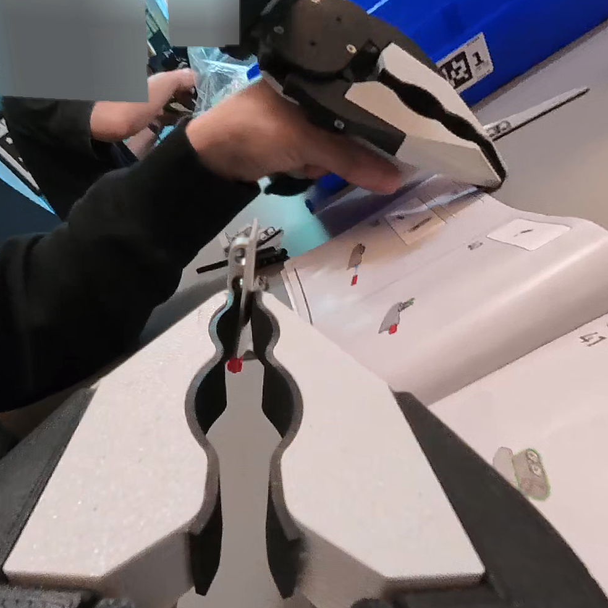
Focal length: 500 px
In the depth comparison of the spot at pixel 563,279 and the spot at pixel 30,584, the closer one is the spot at pixel 30,584.
In this image, the depth of the spot at pixel 455,60 is roughly 406 mm.
Looking at the spot at pixel 108,217 and the spot at pixel 570,268, the camera sits closer to the spot at pixel 570,268.
The spot at pixel 584,262 sits 197 mm from the camera.
